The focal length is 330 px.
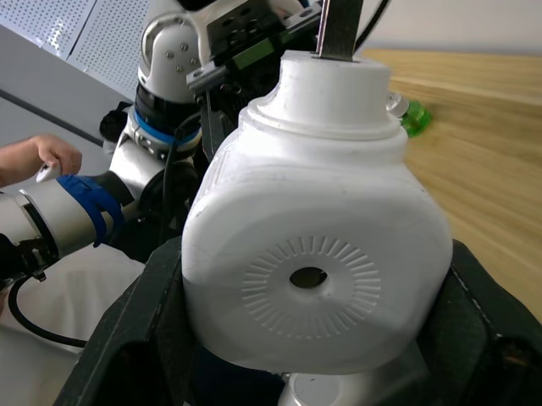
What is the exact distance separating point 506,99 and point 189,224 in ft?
1.48

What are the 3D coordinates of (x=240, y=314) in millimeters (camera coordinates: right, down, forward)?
(-7, 25, 75)

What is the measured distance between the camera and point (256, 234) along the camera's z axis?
6.5cm

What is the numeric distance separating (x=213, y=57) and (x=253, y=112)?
0.12 meters

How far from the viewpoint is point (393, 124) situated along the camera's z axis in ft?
0.23

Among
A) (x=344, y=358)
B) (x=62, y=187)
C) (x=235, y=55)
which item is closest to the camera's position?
(x=344, y=358)

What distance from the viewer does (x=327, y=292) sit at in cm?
7.4

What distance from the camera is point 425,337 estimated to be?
8.0 centimetres

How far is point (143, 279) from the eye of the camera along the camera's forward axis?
7.2cm

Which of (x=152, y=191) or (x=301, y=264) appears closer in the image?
(x=301, y=264)

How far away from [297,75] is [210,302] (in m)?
0.05

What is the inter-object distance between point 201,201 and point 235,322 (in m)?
0.03

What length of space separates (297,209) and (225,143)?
39 millimetres

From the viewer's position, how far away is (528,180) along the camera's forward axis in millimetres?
326

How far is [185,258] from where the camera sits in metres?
0.07

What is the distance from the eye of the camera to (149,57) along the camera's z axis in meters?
0.24

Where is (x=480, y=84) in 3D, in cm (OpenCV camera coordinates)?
(27.1, -15.8, 42.2)

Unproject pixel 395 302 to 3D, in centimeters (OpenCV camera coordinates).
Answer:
(2.8, 2.2, 7.3)

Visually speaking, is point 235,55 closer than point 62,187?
Yes

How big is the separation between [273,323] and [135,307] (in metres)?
0.03

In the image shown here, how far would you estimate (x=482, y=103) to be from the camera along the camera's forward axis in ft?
1.33

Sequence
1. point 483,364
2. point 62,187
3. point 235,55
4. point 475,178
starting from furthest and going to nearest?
point 475,178 → point 62,187 → point 235,55 → point 483,364

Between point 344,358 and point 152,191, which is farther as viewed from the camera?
point 152,191
